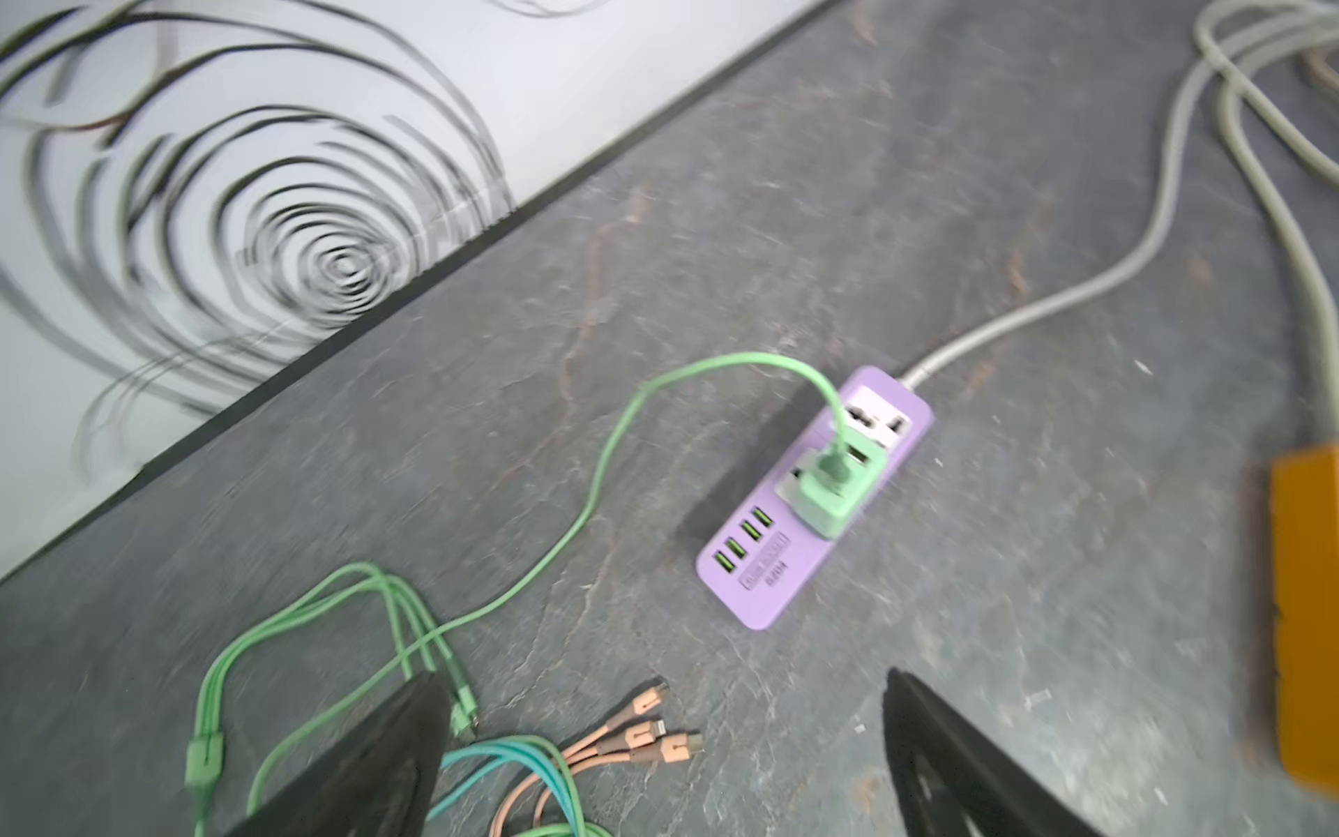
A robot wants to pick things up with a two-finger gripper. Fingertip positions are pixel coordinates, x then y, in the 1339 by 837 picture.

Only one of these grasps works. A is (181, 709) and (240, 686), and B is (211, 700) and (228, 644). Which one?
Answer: A

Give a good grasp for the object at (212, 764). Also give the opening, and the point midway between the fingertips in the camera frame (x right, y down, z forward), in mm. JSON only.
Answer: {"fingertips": [[184, 746], [245, 732]], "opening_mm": 39, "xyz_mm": [-271, 176, 280]}

